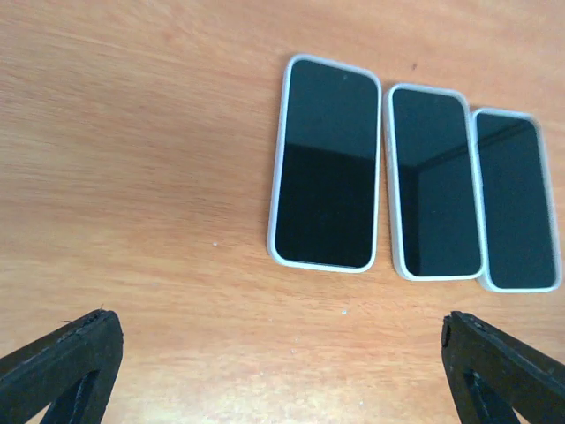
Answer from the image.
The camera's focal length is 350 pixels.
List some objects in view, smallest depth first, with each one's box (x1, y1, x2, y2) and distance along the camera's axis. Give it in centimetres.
black smartphone: [267, 55, 381, 272]; 23.3 cm
black smartphone: [385, 83, 486, 281]; 25.5 cm
black smartphone: [473, 109, 561, 292]; 27.6 cm

